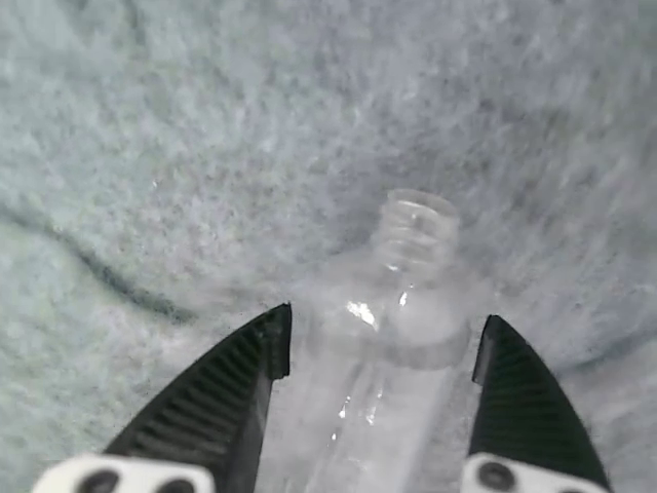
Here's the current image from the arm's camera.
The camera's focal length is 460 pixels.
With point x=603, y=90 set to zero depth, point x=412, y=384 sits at 33 mm.
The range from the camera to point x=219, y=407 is 92 mm.
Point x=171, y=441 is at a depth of 82 mm.
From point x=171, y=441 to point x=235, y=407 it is 14 mm.
